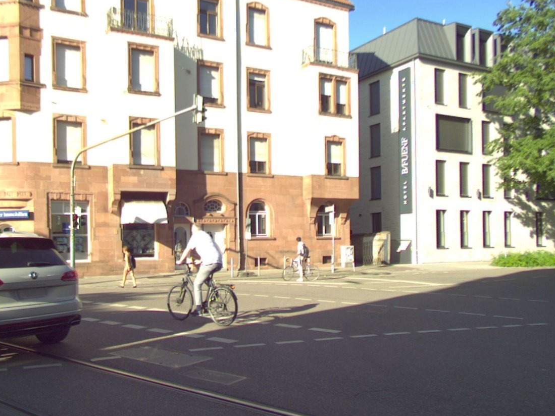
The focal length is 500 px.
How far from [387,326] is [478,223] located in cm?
3077

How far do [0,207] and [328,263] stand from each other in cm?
1850

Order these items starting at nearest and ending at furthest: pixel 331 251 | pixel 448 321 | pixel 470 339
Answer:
pixel 470 339
pixel 448 321
pixel 331 251

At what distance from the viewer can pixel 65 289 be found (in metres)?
5.30

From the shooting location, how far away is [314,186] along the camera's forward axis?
96.8ft

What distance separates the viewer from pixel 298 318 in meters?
10.6

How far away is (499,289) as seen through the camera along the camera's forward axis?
19477 mm

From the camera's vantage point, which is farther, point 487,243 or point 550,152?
point 487,243

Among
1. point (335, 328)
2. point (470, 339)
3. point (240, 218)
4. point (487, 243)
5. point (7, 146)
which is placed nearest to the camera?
point (470, 339)

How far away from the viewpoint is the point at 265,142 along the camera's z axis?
2890cm

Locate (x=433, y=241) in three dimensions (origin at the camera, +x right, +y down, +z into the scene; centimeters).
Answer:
(1016, 219, 3544)

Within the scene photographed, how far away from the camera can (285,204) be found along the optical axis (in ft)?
96.1

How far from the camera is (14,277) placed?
497cm

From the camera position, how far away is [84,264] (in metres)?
5.65

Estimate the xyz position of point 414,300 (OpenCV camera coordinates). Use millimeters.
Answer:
(3845, 2575, 14998)

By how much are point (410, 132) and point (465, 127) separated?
15.4 feet

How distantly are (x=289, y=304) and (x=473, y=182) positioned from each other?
28255 millimetres

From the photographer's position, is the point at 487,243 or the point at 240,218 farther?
the point at 487,243

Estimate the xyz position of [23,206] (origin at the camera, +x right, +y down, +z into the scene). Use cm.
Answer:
(-1142, -12, 2138)

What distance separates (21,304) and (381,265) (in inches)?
1191

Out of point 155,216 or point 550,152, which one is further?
point 550,152

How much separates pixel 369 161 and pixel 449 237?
7628 millimetres

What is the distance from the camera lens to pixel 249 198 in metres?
28.0
